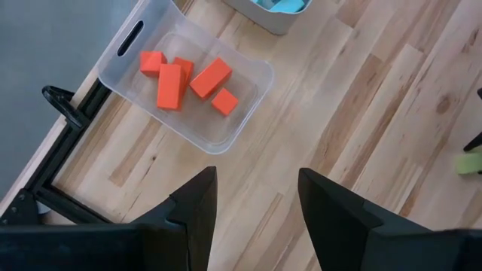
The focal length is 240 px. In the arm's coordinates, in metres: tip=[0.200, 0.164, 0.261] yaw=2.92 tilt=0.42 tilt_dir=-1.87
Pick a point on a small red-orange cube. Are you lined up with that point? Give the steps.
Small red-orange cube: pixel (224, 101)
Going straight down, the gripper lands at: (244, 162)
Offset right in the image ≈ -0.029 m
Offset up in the image ≈ 0.090 m
Image right, in the arm's axes = (cos(yaw), sin(yaw)) = (cos(2.92), sin(2.92)) = (-0.976, 0.220)
Image up, in the arm's axes = (-sin(yaw), cos(yaw)) = (-0.220, -0.976)
Move = offset right × image right + offset up × image up = -0.029 × (-0.976, 0.220) + 0.090 × (-0.220, -0.976) = (0.009, -0.094) m
Goal = tip + move = (0.200, 0.164) + (0.009, -0.094) = (0.209, 0.070) m
Distance to move = √(0.009² + (-0.094)²) = 0.094 m
Lined up (within 0.02 m)? 0.094 ≥ 0.02, so no
